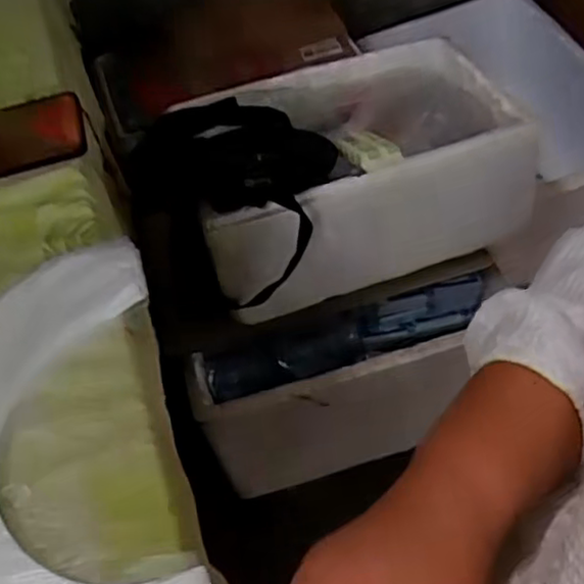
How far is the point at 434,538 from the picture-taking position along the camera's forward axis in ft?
0.99

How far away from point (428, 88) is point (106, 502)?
0.75 meters

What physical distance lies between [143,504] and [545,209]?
0.90m

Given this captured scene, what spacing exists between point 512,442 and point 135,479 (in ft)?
0.70

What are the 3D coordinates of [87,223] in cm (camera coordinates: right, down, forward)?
(-14.6, -4.7, 52.5)

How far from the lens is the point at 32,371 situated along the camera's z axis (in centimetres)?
44.9

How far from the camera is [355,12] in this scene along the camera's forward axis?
4.571 feet

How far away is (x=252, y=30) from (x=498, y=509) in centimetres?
97.7

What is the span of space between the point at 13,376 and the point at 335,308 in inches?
20.63

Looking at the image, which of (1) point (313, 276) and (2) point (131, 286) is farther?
(1) point (313, 276)

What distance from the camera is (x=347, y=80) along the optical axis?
3.135ft

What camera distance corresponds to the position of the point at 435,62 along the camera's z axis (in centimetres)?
97.1

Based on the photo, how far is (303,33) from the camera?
1.20 metres

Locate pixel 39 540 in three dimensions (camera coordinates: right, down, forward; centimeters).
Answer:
(-13.7, 13.8, 38.1)

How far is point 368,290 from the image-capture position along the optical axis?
887 millimetres

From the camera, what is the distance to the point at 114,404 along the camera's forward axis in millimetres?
434

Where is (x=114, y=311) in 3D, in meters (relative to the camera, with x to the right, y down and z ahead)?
(-0.114, 0.016, 0.468)

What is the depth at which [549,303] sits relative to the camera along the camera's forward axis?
36.0cm

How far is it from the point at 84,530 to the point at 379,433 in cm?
62.6
